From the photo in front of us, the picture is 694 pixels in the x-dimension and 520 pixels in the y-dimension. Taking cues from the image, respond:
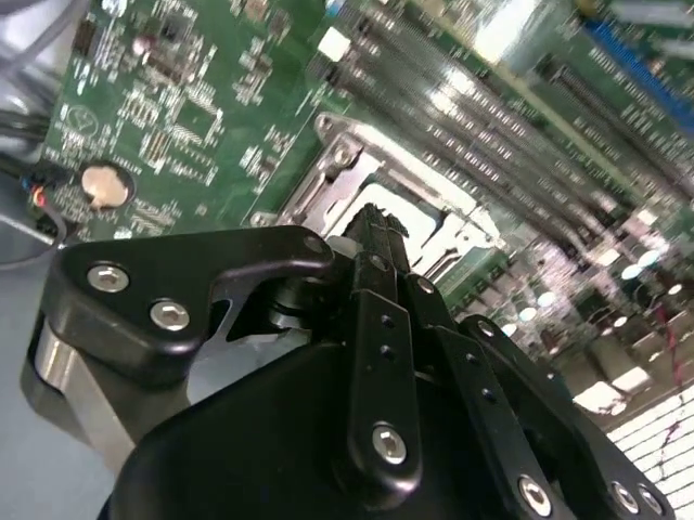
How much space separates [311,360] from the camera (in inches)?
3.17

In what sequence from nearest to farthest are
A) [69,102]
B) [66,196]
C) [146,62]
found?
1. [146,62]
2. [69,102]
3. [66,196]

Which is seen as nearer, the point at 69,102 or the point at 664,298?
the point at 69,102

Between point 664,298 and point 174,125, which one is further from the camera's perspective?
point 664,298

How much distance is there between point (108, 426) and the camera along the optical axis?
6.4 centimetres

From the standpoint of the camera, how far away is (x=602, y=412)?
230 millimetres

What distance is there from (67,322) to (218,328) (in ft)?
0.10

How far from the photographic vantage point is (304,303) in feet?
0.36

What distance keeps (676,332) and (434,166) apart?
0.15 meters

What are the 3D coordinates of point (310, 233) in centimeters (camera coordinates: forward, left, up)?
(11.3, 0.9, 0.6)

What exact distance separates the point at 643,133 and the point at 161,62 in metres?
0.19

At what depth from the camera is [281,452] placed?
6.1 cm

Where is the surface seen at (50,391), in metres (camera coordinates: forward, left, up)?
(0.075, 0.052, -0.024)

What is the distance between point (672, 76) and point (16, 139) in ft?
0.89

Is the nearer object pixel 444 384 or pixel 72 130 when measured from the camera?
pixel 444 384

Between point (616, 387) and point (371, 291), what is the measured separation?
0.19 metres

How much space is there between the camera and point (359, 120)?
0.18 m

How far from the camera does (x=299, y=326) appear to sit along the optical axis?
111 millimetres

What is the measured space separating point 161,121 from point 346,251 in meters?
0.11

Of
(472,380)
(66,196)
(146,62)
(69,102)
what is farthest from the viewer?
(66,196)

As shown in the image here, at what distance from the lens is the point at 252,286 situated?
9.4 centimetres

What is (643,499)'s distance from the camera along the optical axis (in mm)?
77

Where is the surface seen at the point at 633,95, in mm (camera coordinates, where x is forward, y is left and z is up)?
(169, -115, 64)
